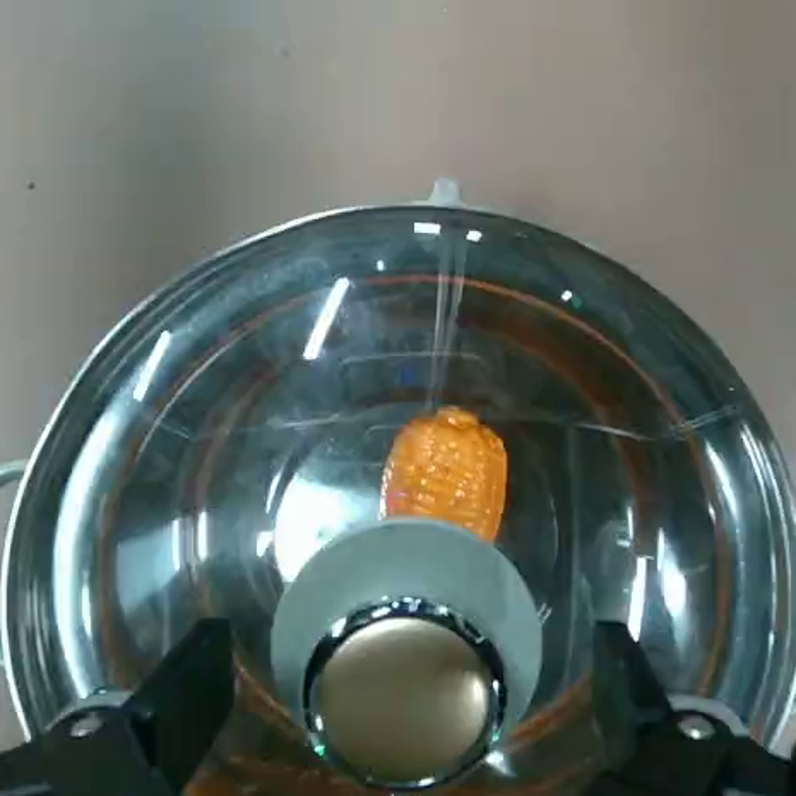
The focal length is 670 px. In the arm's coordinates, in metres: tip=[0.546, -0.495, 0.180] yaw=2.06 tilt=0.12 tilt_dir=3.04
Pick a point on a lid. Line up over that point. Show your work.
Lid: at (411, 440)
Where the gripper would land: (416, 635)
Offset right in the picture ≈ -0.002 m
Offset up in the picture ≈ 0.039 m
Picture right, in the arm's axes = (cos(yaw), sin(yaw)) = (cos(2.06), sin(2.06)) = (-0.470, 0.883)
Picture up, in the arm's axes = (-sin(yaw), cos(yaw)) = (-0.883, -0.470)
Move = offset right × picture right + offset up × picture up = -0.002 × (-0.470, 0.883) + 0.039 × (-0.883, -0.470) = (-0.033, -0.020) m
Goal = tip + move = (0.546, -0.495) + (-0.033, -0.020) = (0.513, -0.515) m
Distance to move = √((-0.033)² + (-0.020)²) = 0.039 m
Lined up before moving (within 0.02 m)? 0.039 ≥ 0.02, so no
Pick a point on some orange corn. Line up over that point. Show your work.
Orange corn: at (445, 461)
Where the gripper would land: (416, 635)
Offset right in the picture ≈ 0.012 m
Offset up in the picture ≈ 0.032 m
Picture right, in the arm's axes = (cos(yaw), sin(yaw)) = (cos(2.06), sin(2.06)) = (-0.470, 0.883)
Picture up, in the arm's axes = (-sin(yaw), cos(yaw)) = (-0.883, -0.470)
Move = offset right × picture right + offset up × picture up = 0.012 × (-0.470, 0.883) + 0.032 × (-0.883, -0.470) = (-0.034, -0.004) m
Goal = tip + move = (0.546, -0.495) + (-0.034, -0.004) = (0.512, -0.499) m
Distance to move = √((-0.034)² + (-0.004)²) = 0.034 m
Lined up before moving (within 0.02 m)? 0.034 ≥ 0.02, so no
